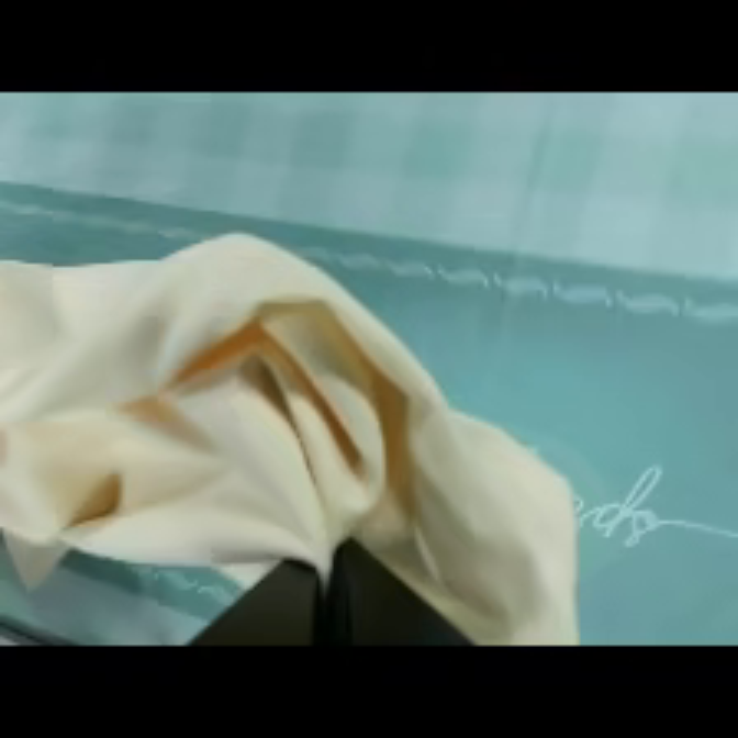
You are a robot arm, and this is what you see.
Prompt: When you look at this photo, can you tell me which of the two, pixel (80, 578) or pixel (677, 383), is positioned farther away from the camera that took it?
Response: Pixel (80, 578) is further.

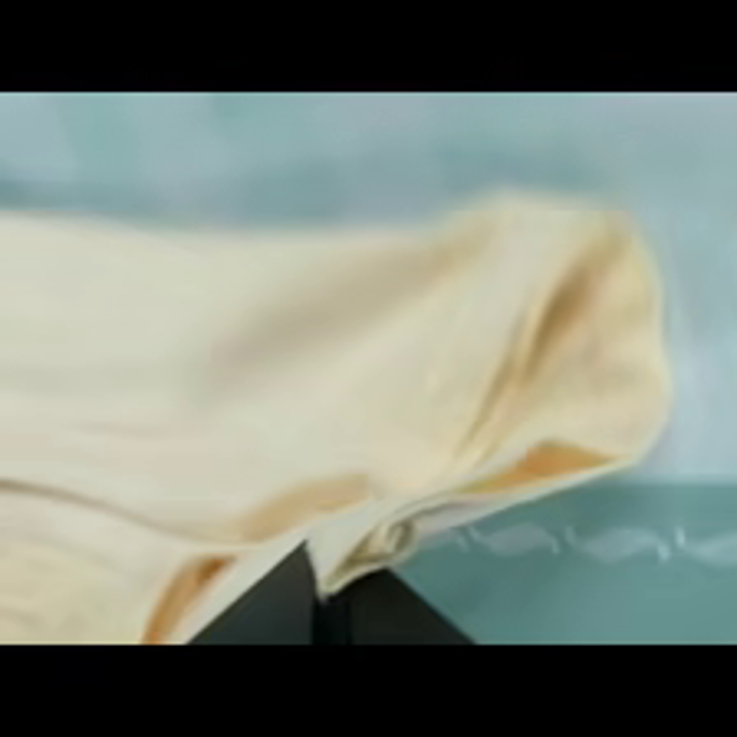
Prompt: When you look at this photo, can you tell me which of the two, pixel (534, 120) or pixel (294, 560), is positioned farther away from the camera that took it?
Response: Pixel (534, 120) is further.

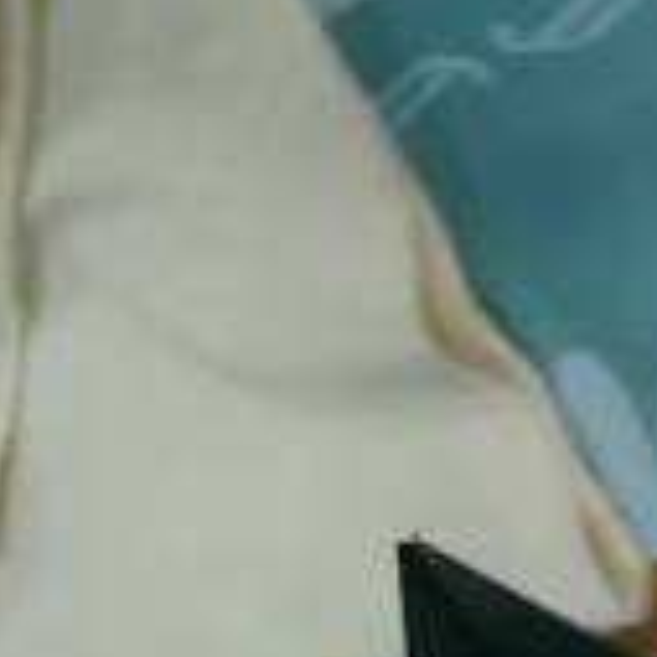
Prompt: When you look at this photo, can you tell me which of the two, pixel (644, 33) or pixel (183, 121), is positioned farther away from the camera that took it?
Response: Pixel (183, 121) is further.

